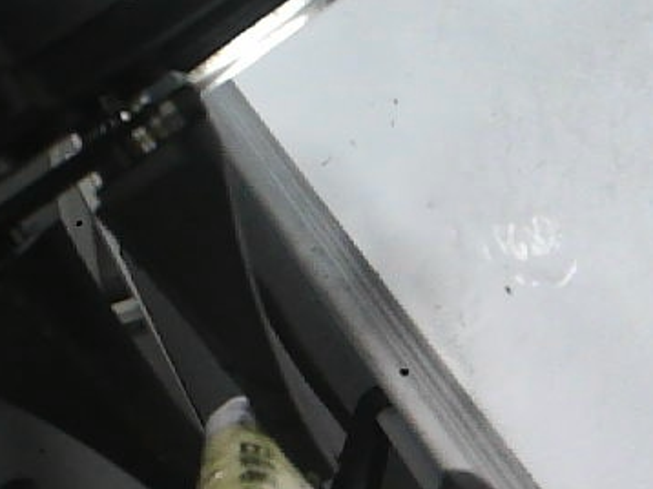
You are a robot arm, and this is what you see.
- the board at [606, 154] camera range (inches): 10.4
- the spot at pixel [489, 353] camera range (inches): 10.5
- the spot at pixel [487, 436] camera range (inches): 10.2
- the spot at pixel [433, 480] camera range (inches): 10.6
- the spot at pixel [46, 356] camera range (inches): 6.2
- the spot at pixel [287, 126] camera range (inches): 13.4
